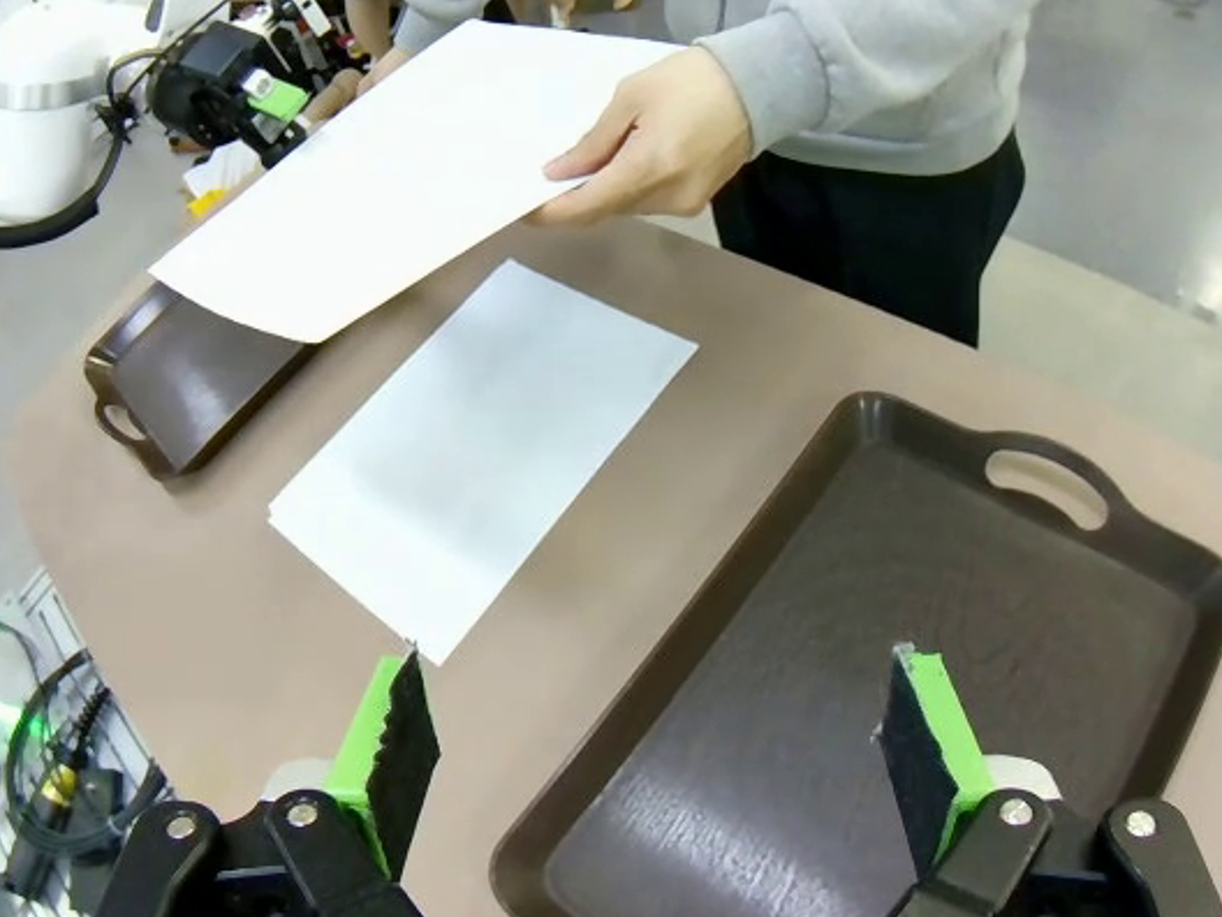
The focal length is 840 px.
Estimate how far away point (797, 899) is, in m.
0.39
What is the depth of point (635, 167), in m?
0.42
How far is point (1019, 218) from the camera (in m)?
1.85
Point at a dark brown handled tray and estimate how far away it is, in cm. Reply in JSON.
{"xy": [725, 813], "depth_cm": 42.2}
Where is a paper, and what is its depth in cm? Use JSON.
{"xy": [422, 508], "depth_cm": 58.7}
